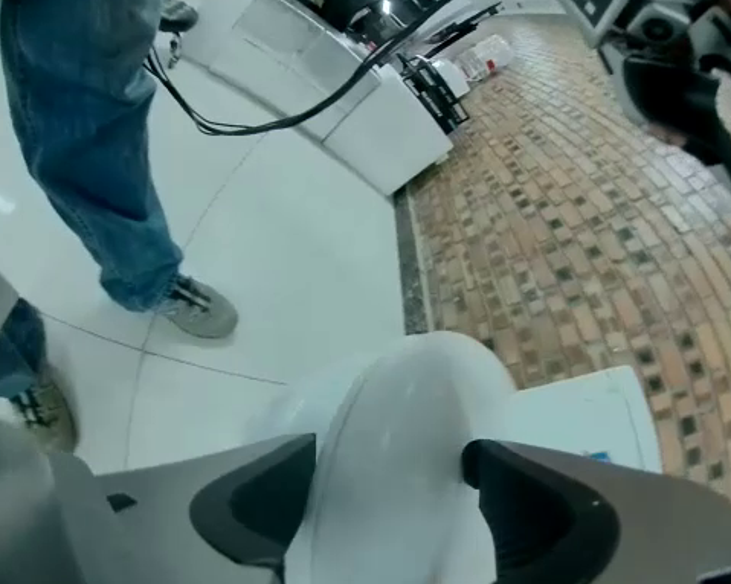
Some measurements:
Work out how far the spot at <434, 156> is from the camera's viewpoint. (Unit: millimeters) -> About 1192 mm.
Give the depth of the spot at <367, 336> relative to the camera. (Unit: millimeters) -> About 796 mm.
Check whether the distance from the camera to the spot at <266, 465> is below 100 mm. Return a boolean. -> True
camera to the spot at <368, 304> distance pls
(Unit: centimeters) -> About 88.2 cm.
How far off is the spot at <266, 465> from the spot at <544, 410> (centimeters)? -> About 51.4 cm.
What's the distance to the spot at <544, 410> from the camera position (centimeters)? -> About 33.9 cm.
